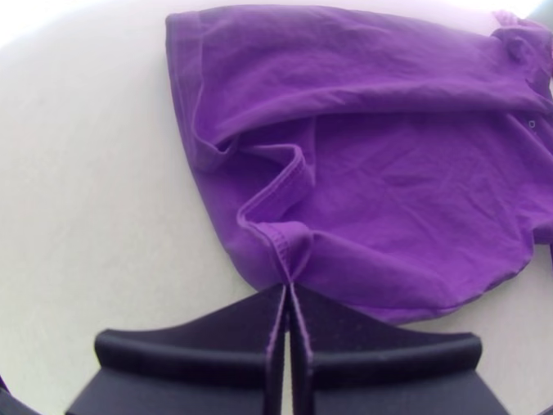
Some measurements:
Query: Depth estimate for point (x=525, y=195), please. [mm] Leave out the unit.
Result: 206
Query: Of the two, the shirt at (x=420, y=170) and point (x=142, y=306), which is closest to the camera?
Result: point (x=142, y=306)
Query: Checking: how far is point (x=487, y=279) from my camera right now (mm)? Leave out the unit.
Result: 172
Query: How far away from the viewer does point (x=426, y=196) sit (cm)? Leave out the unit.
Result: 19.3
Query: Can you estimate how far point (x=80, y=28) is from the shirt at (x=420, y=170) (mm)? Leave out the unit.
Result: 384
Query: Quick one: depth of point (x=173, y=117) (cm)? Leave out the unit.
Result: 19.2
